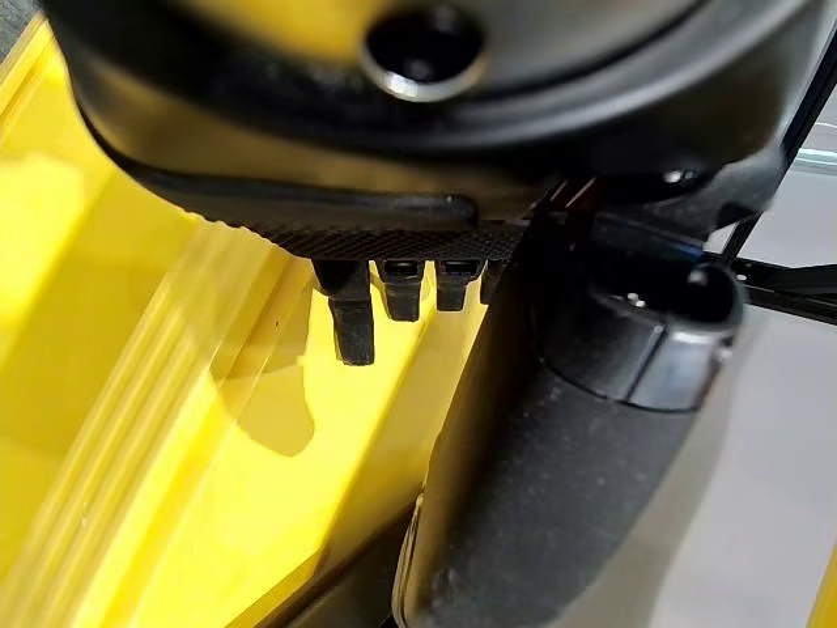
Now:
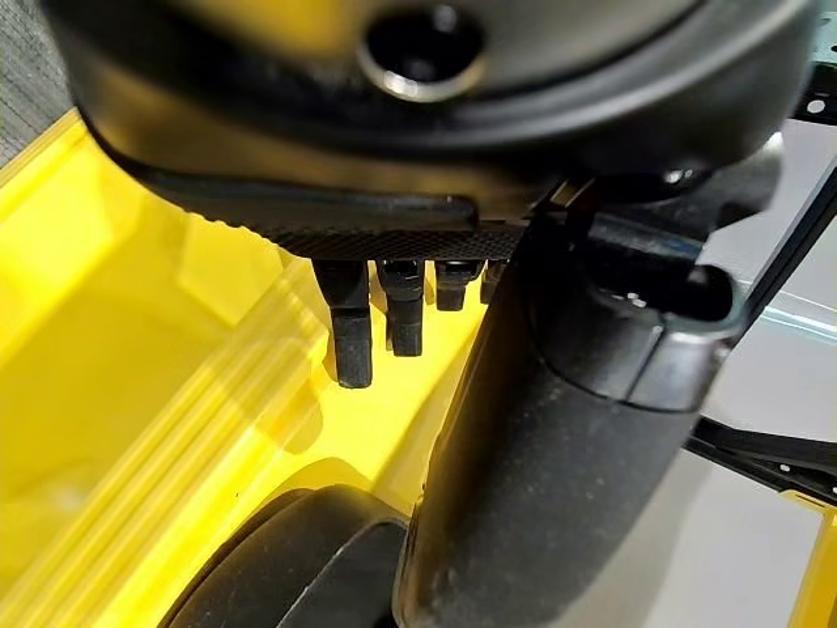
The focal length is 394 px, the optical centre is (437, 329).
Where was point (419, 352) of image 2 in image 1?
hidden
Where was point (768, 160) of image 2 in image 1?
on the gripper
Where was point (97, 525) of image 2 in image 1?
[143, 363]
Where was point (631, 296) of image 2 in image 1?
on the gripper
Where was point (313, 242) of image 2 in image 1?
on the gripper
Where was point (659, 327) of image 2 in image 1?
on the gripper
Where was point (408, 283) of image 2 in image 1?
on the gripper
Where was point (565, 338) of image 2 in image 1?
on the gripper
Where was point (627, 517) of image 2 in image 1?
on the gripper
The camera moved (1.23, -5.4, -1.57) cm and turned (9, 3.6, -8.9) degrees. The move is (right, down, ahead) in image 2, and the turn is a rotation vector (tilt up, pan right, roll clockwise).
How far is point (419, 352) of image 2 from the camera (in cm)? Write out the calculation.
Same point in image 1: hidden, so can't triangulate
Estimated depth ≈ 19.0 cm
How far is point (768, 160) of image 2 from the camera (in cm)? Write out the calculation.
Same point in image 1: it moves with the camera, so can't triangulate
Estimated depth ≈ 4.9 cm
